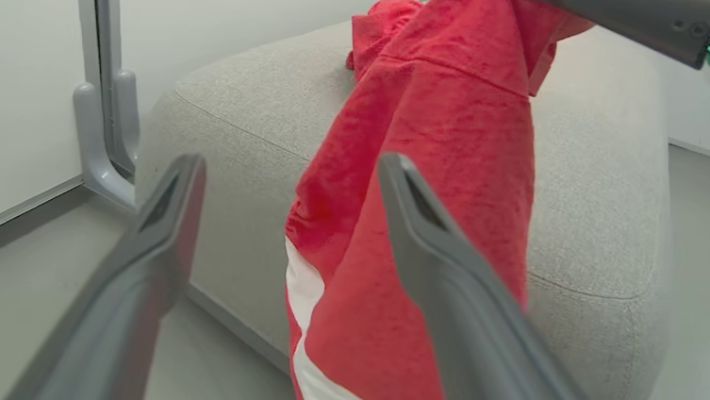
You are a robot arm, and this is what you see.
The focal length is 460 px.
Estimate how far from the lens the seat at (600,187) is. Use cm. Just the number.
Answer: 44.3
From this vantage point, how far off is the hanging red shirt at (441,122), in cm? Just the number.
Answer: 20.0
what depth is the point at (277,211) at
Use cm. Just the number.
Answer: 43.5
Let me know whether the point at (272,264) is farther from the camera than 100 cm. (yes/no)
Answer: no
